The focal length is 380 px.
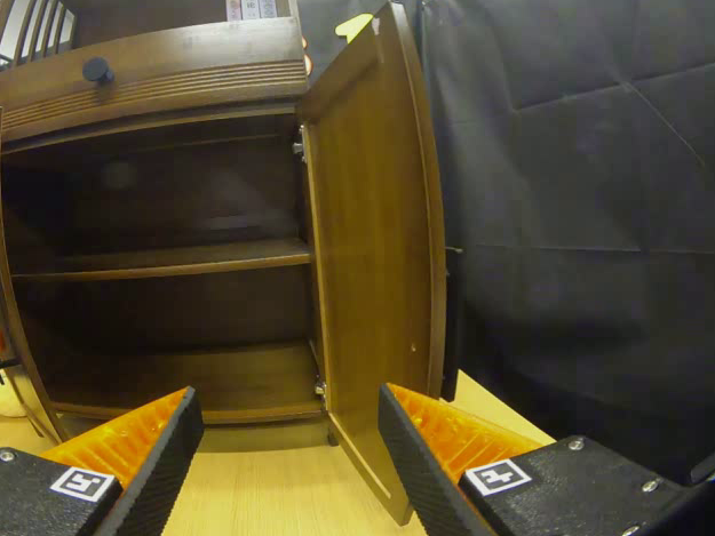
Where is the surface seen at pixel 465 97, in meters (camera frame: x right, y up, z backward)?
(0.336, 0.539, -0.929)

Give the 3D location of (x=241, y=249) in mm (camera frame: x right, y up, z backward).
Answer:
(-184, 31, -564)

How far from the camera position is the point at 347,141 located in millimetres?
302

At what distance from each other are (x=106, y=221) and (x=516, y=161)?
0.985 metres

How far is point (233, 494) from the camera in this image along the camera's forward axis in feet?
1.359

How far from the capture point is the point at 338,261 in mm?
394

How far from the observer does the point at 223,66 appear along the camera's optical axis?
39.1 centimetres

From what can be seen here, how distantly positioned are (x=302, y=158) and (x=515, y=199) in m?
0.588

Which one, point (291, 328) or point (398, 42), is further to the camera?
point (291, 328)

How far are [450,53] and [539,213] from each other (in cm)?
65.6

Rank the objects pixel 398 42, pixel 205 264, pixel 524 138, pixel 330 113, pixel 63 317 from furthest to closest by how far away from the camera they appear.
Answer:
pixel 524 138, pixel 63 317, pixel 205 264, pixel 330 113, pixel 398 42

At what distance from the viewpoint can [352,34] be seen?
1.077 metres

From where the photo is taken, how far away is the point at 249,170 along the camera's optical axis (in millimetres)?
749

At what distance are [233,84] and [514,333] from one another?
833mm

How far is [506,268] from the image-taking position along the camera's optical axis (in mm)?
855

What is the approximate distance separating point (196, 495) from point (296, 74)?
688 mm

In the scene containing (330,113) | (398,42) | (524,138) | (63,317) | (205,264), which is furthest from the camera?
(524,138)

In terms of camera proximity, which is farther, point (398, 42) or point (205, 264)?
point (205, 264)

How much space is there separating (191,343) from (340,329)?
552mm

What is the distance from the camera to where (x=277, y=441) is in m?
0.568

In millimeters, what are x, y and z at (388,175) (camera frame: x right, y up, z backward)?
(22, 69, -238)

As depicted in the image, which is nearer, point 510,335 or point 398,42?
point 398,42

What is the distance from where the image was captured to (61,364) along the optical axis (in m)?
0.562
